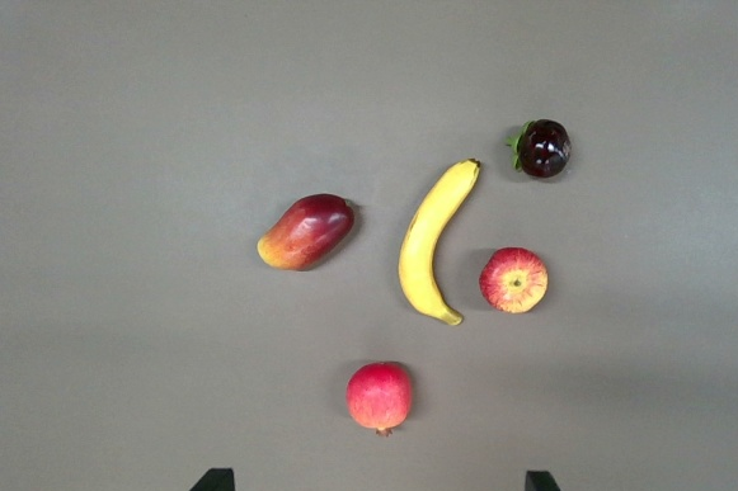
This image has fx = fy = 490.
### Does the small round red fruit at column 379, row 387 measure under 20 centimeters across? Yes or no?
Yes

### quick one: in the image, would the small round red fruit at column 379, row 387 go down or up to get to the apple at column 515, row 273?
up

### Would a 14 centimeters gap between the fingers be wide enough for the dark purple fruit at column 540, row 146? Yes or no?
Yes

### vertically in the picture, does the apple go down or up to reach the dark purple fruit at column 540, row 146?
up

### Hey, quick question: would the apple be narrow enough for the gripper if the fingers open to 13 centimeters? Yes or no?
Yes

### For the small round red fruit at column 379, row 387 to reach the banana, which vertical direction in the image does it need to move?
up

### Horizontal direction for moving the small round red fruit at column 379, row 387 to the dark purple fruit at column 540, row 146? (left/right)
right

